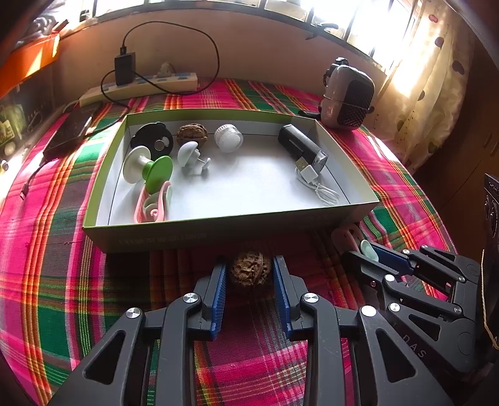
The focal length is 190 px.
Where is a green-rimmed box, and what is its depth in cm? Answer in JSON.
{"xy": [218, 233], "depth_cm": 12.2}
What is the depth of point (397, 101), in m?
0.479
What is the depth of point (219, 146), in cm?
19.0
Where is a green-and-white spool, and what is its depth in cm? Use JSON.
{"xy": [149, 166], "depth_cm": 13.4}
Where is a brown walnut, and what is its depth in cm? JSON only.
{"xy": [250, 271], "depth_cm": 10.6}
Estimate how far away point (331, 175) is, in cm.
21.9
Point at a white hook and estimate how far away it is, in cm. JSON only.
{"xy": [191, 155], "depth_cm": 16.5}
